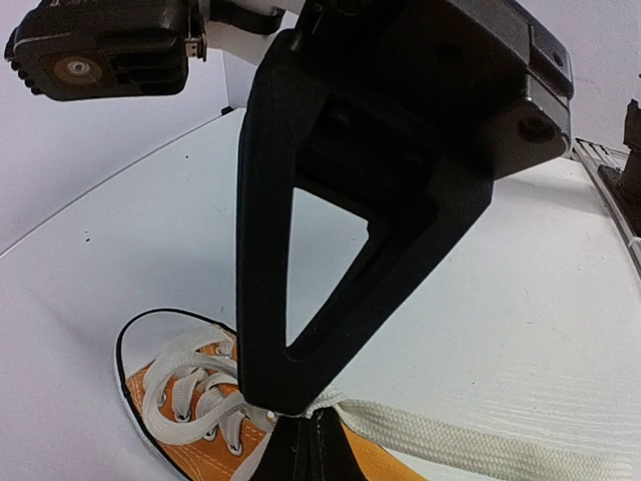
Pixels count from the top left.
Give an estimate of the distance between point (575, 180) and point (281, 425). In inches, please. Digits only.
21.2

distance from camera to point (83, 443) (inches)? Digits only.
6.0

I'd like the distance from the camera to point (575, 180). In inches, please. Digits only.
16.0

Distance of point (357, 377) from camera < 5 inches? Write 1 for yes and 0 for no.
0

Can you tell how far point (130, 407) is from the camera (inches)? Digits only.
5.8

